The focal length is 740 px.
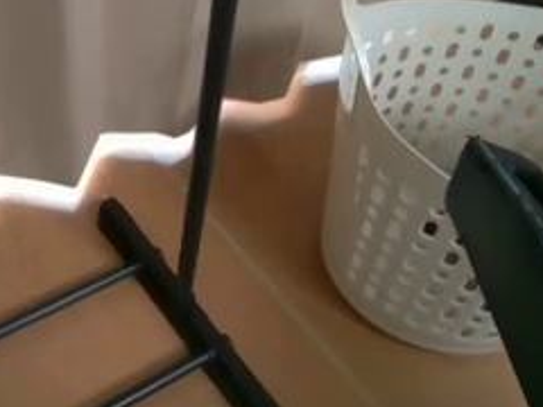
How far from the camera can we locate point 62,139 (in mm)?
1045

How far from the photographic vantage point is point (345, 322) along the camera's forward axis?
105.3 cm

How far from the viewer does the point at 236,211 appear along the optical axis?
1162mm

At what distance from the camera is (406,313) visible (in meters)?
0.98

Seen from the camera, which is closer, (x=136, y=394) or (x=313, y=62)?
(x=136, y=394)

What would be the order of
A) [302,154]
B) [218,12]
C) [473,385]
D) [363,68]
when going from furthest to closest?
[302,154], [473,385], [363,68], [218,12]

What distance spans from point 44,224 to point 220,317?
30.4 centimetres

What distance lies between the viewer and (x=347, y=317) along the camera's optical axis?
3.476 ft

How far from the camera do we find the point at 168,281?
3.284 feet

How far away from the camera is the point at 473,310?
0.93m

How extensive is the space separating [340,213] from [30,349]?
44.0 cm

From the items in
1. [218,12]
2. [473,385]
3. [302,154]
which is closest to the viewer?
[218,12]

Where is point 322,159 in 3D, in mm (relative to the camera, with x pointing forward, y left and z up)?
(1265, -77, 74)

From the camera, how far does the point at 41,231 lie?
1075mm

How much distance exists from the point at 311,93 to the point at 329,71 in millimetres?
65

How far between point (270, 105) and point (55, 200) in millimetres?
436

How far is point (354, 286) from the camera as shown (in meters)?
1.02

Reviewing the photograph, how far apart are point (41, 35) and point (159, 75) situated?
23.9 cm

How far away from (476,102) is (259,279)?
403 mm

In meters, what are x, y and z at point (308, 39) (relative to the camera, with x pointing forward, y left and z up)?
(1.306, -0.058, 0.283)

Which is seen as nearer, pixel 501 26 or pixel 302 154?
pixel 501 26

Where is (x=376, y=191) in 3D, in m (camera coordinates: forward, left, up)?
(0.872, -0.113, 0.015)

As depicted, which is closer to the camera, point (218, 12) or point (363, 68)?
point (218, 12)
